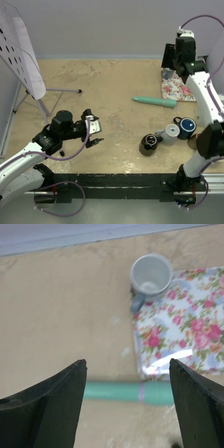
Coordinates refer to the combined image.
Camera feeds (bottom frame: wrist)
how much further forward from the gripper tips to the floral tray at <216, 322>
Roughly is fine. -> 0.22 meters
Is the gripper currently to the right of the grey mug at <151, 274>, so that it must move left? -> Nope
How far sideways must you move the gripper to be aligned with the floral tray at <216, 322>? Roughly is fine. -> Right 0.18 meters
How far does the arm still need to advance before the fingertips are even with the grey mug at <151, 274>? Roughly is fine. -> 0.23 meters
